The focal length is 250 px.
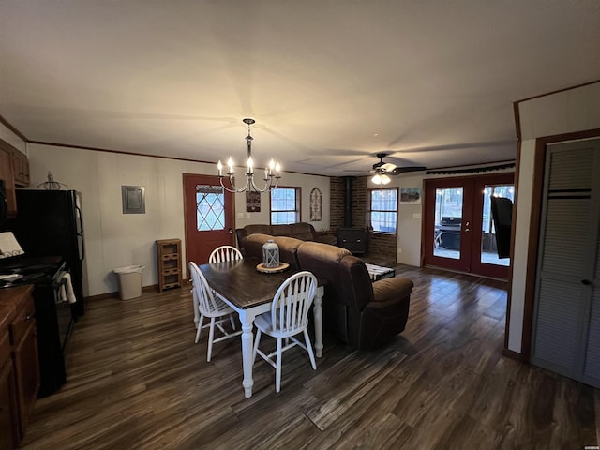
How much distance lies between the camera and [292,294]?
2.16 m

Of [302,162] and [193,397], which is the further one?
[302,162]

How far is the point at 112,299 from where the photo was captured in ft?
13.1

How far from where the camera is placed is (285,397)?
199 centimetres

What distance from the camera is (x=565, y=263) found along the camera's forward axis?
7.02 feet

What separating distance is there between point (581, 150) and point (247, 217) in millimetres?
4985

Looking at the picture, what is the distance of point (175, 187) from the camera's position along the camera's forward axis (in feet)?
15.1

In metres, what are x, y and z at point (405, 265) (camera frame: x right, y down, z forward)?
(2.62, 1.01, 6.26)

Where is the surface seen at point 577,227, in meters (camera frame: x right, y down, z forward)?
(2.27, 0.02, 2.07)

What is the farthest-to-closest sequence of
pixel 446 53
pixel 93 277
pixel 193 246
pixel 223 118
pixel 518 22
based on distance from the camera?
pixel 193 246 → pixel 93 277 → pixel 223 118 → pixel 446 53 → pixel 518 22

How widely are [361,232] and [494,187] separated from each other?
9.90ft

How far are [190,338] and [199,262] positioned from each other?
230cm

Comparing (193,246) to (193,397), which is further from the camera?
(193,246)

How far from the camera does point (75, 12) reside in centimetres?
115

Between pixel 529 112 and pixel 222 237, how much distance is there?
15.9ft

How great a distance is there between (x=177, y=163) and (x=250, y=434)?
430cm

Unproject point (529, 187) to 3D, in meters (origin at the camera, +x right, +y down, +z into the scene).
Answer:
(2.07, -0.33, 2.27)

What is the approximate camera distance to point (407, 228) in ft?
20.7

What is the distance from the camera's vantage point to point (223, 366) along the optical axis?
7.75ft

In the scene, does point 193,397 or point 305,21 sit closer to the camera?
point 305,21

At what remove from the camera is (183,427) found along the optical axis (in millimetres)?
1727

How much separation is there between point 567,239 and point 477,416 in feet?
5.31

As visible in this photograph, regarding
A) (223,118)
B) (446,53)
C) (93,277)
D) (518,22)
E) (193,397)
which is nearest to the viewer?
(518,22)
